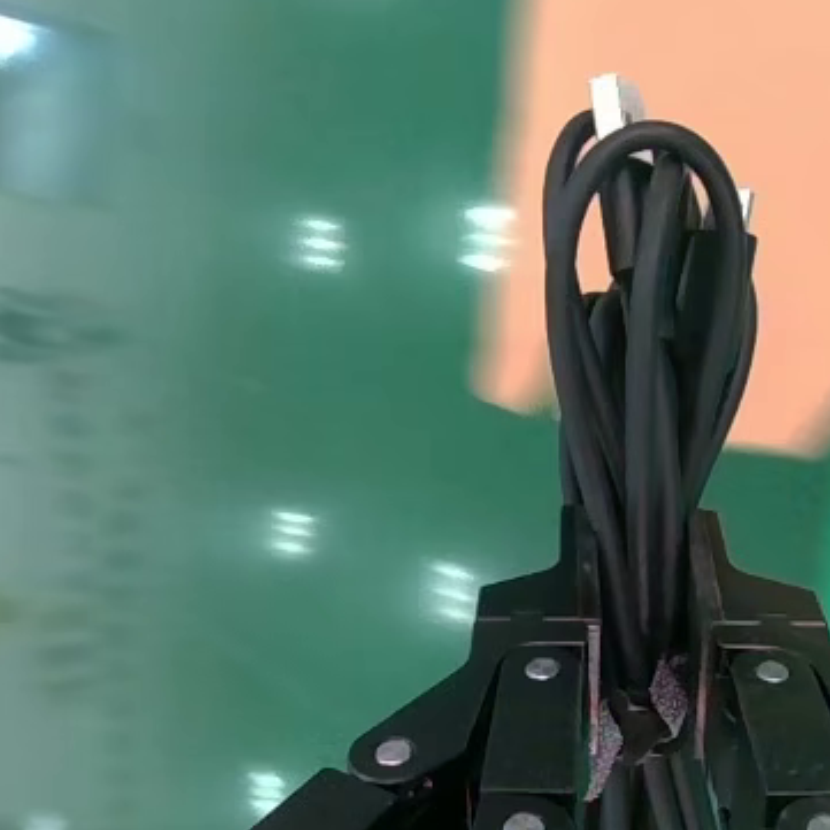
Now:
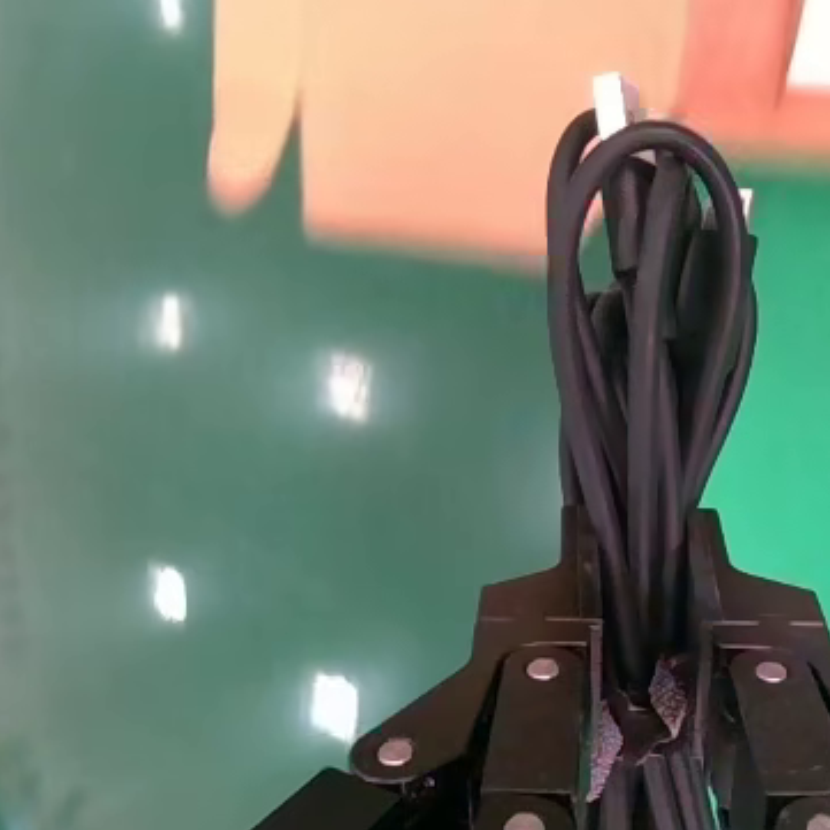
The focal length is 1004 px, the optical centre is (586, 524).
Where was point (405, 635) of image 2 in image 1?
hidden
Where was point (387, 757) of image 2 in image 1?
on the gripper
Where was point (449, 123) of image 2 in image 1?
hidden
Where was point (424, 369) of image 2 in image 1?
hidden
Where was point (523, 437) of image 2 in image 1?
hidden
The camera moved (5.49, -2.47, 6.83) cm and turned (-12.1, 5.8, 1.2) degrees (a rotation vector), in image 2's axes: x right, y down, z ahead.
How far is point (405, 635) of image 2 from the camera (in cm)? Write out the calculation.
Match in image 1: hidden, so can't triangulate
Depth ≈ 51.1 cm
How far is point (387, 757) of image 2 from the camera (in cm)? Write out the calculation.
Match in image 1: it moves with the camera, so can't triangulate
Depth ≈ 10.8 cm
